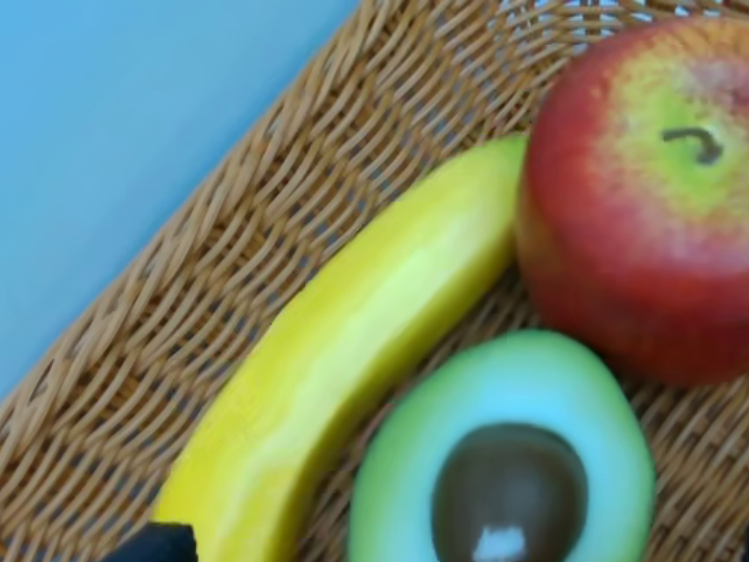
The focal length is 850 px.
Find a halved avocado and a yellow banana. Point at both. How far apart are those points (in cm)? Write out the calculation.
Halved avocado: pixel (504, 503), depth ~ 16.1 cm
Yellow banana: pixel (342, 365), depth ~ 19.4 cm
Gap in the image plane ~ 4.3 cm
Depth gap = 19.4 - 16.1 = 3.3 cm
Distance = sqrt(gap in the image plane**2 + depth gap**2) = sqrt(4.3**2 + 3.3**2) = 5.4 cm
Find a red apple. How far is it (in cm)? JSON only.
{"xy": [697, 188], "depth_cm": 16.2}
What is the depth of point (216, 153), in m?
0.230
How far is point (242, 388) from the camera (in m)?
0.198
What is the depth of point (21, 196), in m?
0.193
